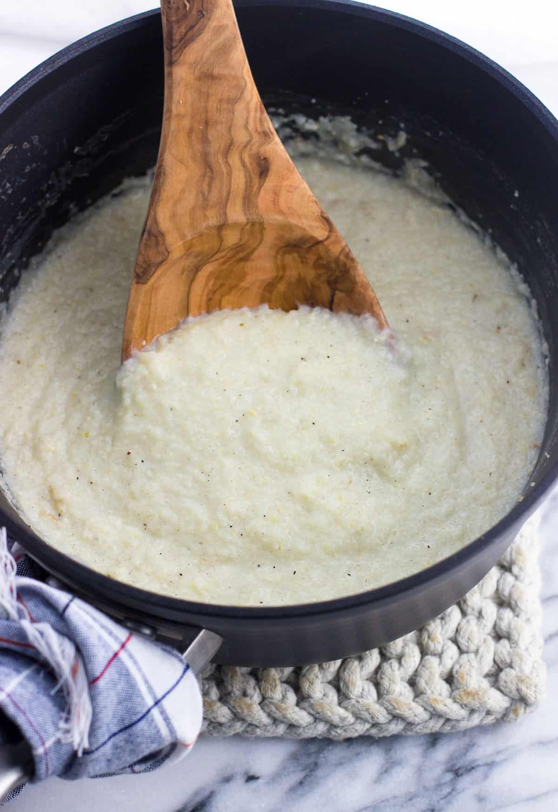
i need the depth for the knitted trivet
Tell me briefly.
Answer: Somewhere near 23.5 inches.
